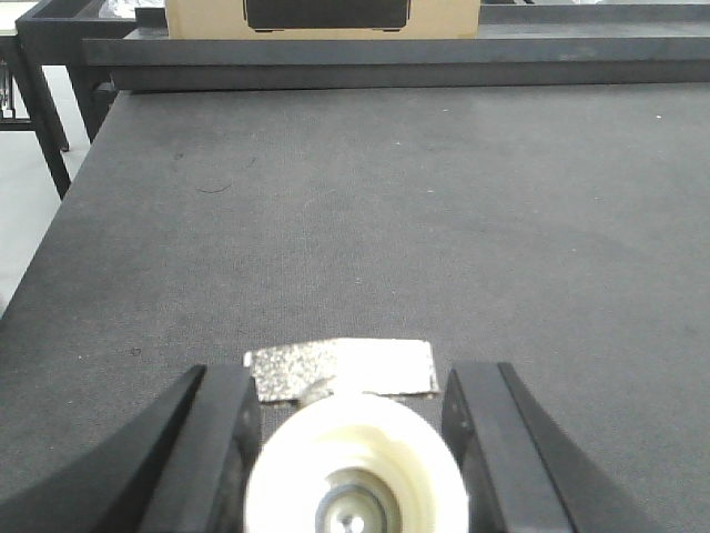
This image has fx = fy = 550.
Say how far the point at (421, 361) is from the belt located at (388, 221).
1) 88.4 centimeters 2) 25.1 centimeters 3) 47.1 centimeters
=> 3)
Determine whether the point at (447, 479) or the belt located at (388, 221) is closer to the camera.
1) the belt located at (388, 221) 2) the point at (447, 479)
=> 2)
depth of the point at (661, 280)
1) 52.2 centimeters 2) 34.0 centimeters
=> 1)
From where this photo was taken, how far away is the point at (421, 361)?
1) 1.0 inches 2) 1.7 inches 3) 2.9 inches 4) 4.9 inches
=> 4)
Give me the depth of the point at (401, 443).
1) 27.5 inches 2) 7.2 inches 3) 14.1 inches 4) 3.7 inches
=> 4)
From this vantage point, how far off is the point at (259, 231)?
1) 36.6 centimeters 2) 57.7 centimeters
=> 2)
